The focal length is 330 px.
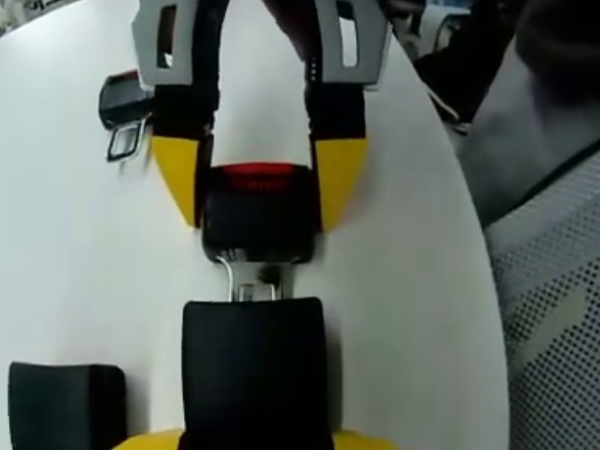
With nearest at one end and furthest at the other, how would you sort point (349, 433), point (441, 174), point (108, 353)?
point (349, 433) < point (108, 353) < point (441, 174)

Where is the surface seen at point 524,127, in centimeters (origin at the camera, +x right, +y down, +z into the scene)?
(17.6, -8.2, 21.0)

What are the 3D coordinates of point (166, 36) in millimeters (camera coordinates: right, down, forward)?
(-54, -85, 121)

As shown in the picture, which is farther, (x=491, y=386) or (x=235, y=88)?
(x=235, y=88)

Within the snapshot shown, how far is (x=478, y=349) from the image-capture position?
13.9cm

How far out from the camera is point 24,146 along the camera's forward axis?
0.194m

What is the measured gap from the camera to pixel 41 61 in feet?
0.883

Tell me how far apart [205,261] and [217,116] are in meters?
0.103

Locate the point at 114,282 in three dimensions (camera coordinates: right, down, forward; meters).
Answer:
(-0.091, 0.026, 0.144)

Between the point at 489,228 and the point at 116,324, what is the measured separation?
0.214 meters

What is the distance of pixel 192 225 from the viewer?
0.160 m

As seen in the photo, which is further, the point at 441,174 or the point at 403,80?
the point at 403,80

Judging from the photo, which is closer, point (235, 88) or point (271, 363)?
point (271, 363)

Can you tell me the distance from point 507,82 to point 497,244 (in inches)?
6.02

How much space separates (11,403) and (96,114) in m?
0.205

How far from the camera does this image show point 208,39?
5.11 inches

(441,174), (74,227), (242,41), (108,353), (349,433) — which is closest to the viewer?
(349,433)

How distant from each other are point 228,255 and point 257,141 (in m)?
0.081

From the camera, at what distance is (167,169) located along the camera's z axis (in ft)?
0.471

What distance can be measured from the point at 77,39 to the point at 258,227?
0.363 meters

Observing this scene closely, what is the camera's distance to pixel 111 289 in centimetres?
14.2

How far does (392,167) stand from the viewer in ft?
0.624

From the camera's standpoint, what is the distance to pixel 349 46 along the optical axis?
26.2 centimetres
